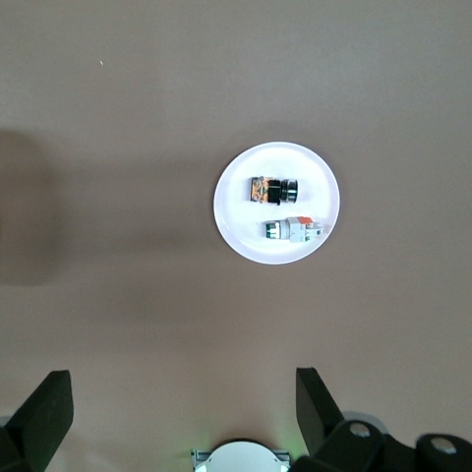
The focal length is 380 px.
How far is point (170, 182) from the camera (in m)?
0.579
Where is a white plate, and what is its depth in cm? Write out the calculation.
Position in the image: (240, 216)
Endpoints: (232, 247), (321, 158)
Size in pixels = sqrt((321 - 232)^2 + (247 - 158)^2) = 126 px
Physical size: about 18.4 cm
Depth = focal length * physical size / size in pixels = 380 * 18.4 / 126 = 55.5 cm
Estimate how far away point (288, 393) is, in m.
0.681
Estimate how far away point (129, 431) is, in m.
0.729
